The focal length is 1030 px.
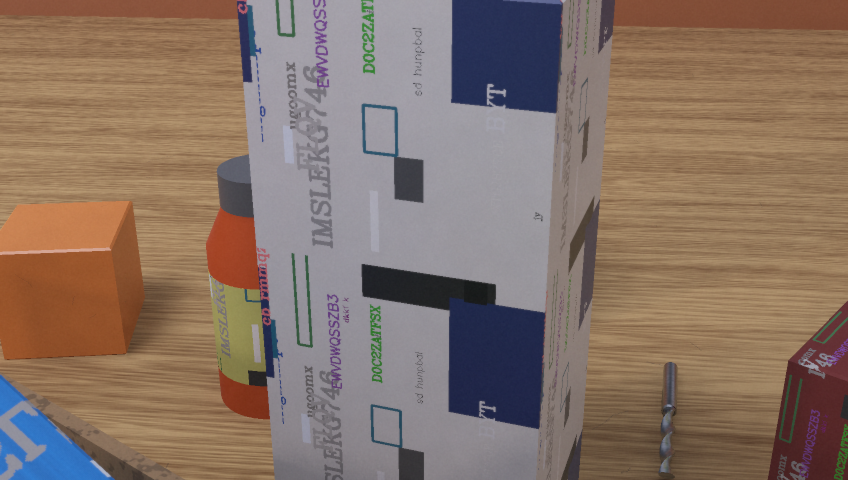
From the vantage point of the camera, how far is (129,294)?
44.8 cm

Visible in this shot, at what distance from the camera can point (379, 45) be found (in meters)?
0.220

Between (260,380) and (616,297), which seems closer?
(260,380)

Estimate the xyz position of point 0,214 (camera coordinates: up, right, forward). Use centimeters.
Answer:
(1.4, -23.4, 57.1)

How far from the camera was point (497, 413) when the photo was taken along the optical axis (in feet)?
0.818

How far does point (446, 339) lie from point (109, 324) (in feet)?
0.754

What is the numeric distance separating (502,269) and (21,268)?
257 millimetres

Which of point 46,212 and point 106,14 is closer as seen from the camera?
point 46,212

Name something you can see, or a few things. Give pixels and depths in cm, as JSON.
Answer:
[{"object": "cube", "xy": [69, 280], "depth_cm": 42.0}]

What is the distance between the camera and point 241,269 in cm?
36.8

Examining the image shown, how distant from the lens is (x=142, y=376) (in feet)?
1.385

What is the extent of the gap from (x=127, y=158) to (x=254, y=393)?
12.09 inches

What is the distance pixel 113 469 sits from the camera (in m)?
0.255

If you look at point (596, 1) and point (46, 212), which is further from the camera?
point (46, 212)

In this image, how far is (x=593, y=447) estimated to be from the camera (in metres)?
0.378

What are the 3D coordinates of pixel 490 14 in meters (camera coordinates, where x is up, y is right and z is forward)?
(0.046, 0.013, 0.210)

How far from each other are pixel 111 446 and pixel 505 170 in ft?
0.395

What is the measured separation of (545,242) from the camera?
0.743 feet
